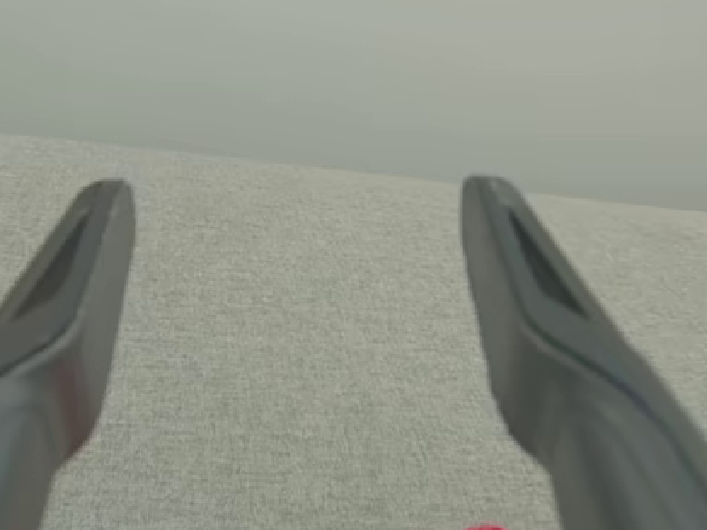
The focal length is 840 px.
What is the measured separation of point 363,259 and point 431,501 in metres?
0.14

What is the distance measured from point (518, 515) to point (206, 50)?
48.9 centimetres

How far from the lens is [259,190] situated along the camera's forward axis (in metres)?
0.46

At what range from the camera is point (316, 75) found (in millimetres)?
706

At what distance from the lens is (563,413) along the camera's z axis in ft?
0.27

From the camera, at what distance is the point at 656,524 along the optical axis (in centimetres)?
6.9

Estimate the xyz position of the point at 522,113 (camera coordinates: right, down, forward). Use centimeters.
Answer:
(15.3, -14.0, 76.6)

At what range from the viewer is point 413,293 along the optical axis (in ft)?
1.29

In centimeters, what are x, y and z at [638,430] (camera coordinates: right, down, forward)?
(2.4, 1.4, 7.6)

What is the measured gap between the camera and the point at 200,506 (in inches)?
10.69

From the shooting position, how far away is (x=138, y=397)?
0.30 metres

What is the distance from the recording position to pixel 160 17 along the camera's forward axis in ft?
2.14

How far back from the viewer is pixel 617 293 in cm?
44.4

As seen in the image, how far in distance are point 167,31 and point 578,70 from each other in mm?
364

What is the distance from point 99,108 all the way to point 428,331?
0.43 meters

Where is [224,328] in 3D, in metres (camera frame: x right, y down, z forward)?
(-0.053, 0.025, 0.341)

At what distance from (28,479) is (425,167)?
2.376ft
